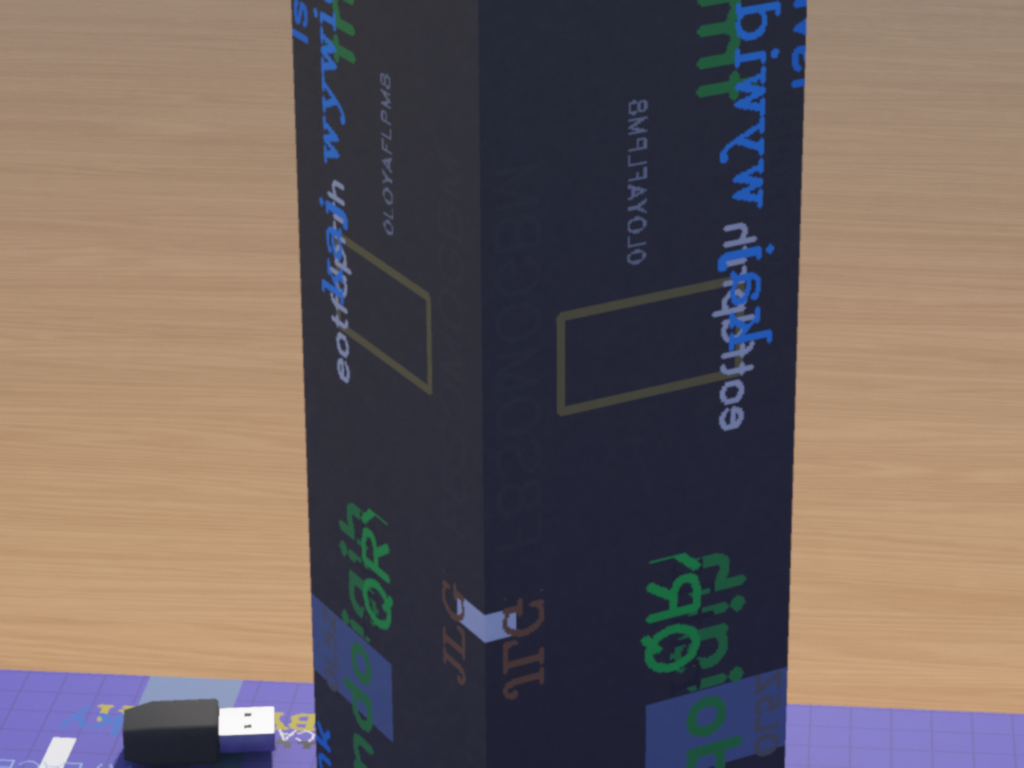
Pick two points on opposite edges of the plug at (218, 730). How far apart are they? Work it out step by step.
Actual size: about 3.2 cm
Edge pixels: (123, 734), (274, 729)
Apparent size = sqrt((274 - 123)^2 + (734 - 729)^2) = 151 px
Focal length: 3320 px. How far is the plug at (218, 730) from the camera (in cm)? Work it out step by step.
Distance from the camera = focal length * actual size / apparent size = 3320 * 3.2 / 151 = 70.4 cm
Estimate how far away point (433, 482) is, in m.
0.592
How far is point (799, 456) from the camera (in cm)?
292.0
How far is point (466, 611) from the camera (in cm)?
59.0
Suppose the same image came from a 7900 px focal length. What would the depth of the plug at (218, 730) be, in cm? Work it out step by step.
Distance from the camera = focal length * actual size / apparent size = 7900 * 3.2 / 151 = 167.4 cm
